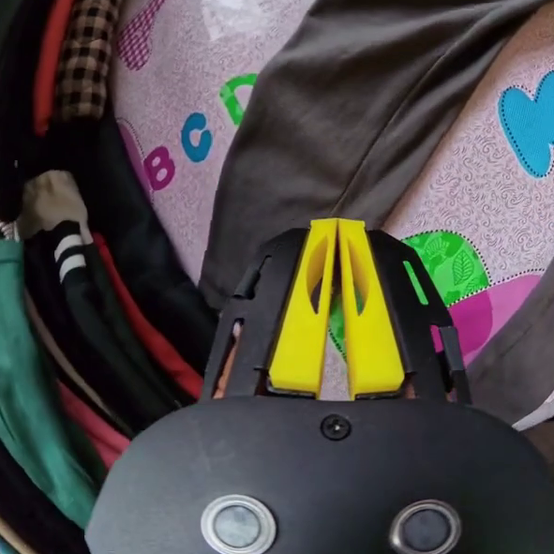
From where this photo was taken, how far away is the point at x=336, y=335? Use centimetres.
24.5 cm
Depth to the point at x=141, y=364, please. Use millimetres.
237 mm
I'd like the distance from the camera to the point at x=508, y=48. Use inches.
3.9 in
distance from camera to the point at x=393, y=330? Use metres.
0.074 m
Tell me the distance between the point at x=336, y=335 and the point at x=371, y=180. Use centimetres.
14.4 cm
